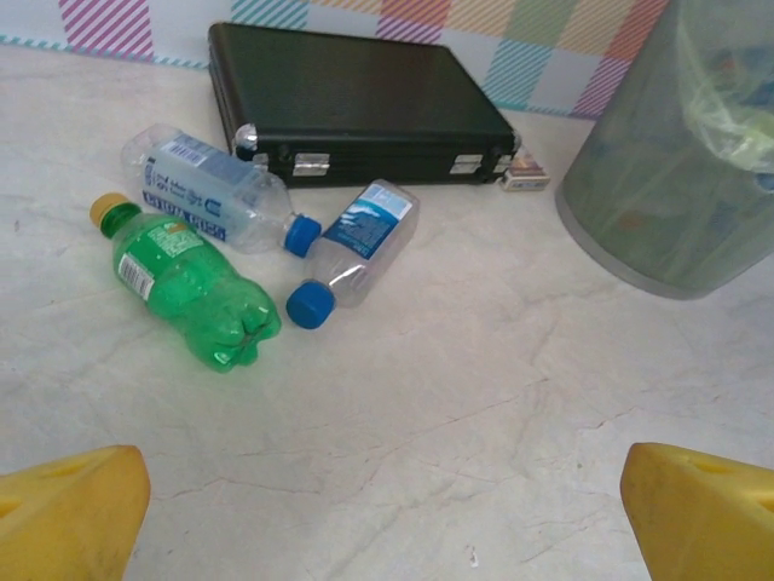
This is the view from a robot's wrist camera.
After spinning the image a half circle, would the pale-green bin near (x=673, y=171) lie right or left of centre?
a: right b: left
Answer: b
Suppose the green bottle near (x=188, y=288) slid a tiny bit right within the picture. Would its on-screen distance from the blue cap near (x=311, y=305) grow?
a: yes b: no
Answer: b
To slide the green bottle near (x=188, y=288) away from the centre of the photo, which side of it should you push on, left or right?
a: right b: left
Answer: a
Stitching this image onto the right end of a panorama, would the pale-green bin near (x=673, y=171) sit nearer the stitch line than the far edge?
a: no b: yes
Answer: a
